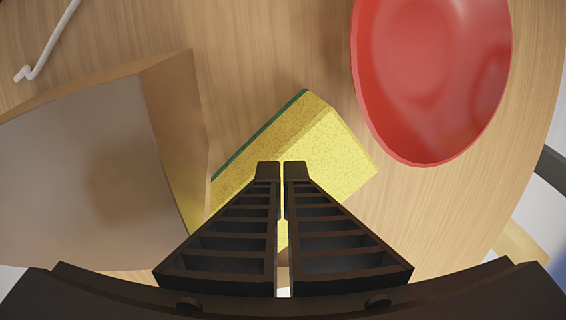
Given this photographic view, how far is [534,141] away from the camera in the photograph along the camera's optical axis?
0.263m

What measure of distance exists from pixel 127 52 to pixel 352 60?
116 mm

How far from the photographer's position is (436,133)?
0.155 m

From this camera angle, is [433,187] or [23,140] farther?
[433,187]

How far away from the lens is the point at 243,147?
144 mm

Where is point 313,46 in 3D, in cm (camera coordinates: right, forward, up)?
(1.7, 12.7, 6.5)

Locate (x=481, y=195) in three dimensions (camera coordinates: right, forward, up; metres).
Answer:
(0.298, 0.272, -0.054)

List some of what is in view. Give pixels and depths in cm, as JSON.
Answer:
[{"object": "sponge", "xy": [298, 140], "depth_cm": 11.0}, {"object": "block", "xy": [105, 168], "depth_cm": 4.6}, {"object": "bowl", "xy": [429, 73], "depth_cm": 14.8}]

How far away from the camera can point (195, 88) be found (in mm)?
115

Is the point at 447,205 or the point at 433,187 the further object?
the point at 447,205

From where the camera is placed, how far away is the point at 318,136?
0.111 m

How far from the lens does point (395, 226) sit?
23.6 centimetres

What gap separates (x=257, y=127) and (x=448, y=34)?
160 mm

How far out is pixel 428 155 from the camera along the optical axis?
146 millimetres

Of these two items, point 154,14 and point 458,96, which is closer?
point 154,14

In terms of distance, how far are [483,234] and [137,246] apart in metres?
0.574

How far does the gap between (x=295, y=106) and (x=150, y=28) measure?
0.092 meters

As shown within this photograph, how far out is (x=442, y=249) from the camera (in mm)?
316
